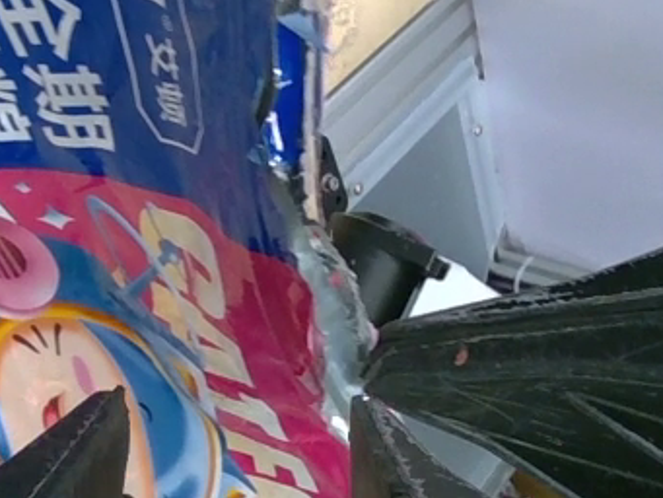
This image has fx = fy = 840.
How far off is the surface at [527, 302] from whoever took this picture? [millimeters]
The depth is 158 millimeters.

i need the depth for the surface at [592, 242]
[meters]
0.781 meters.

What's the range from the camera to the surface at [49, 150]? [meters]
I'd say 0.197 meters.

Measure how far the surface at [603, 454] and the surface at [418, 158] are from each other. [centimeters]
53.9 centimeters or so.

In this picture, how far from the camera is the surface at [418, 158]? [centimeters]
Estimated at 69.3 centimeters.

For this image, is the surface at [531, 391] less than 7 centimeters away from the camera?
no

